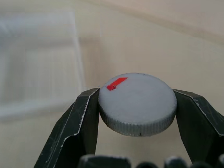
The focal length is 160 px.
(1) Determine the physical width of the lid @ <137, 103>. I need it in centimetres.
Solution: I'd say 4.3cm.
